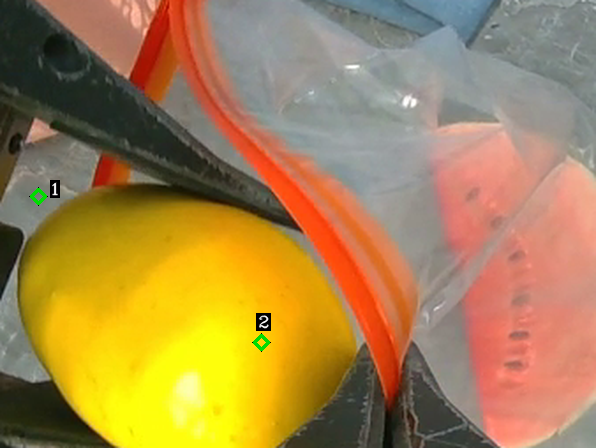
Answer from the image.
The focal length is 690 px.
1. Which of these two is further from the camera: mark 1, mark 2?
Mark 1
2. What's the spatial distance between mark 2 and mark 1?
About 36.0 centimeters
